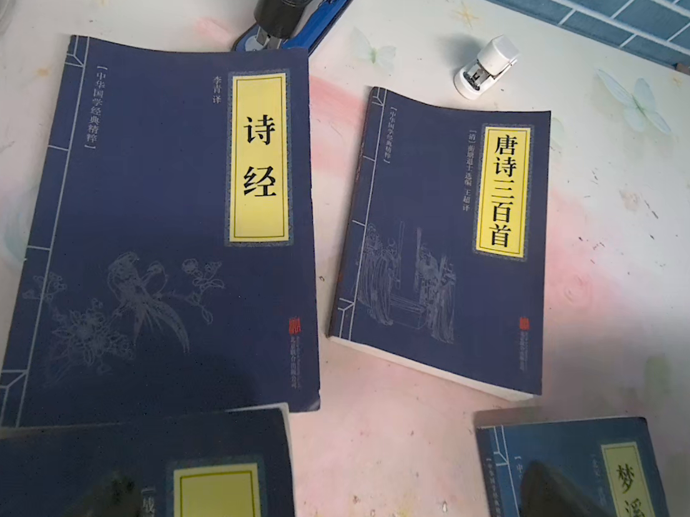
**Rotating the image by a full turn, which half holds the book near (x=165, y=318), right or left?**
Left.

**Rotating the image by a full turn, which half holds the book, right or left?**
Left.

